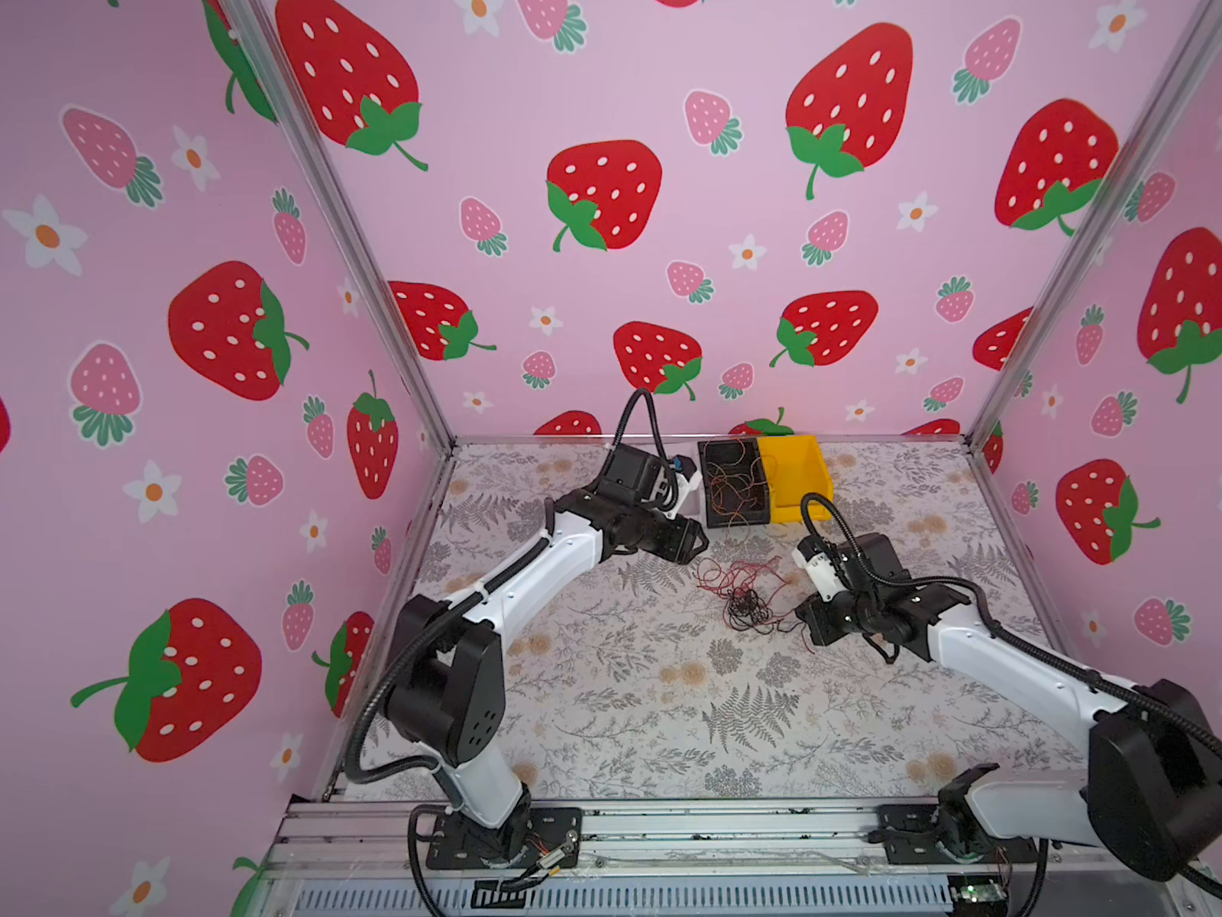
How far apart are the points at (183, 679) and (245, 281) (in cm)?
48.3
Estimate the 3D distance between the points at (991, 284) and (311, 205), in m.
1.126
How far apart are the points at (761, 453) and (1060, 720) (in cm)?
70.4
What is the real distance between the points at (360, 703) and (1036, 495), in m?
1.266
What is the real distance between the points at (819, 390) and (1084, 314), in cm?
46.2
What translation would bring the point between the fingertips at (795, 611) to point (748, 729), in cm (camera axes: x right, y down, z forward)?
-7.7, 17.4, -2.5
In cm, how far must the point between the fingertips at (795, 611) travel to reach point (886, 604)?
22.0
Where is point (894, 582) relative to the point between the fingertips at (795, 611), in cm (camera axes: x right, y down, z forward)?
8.1, -7.7, -19.6
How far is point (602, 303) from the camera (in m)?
1.022
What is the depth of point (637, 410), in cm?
71.8
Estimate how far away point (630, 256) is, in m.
0.955
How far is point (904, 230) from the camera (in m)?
0.924
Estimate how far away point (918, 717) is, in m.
0.857
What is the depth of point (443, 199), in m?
0.881
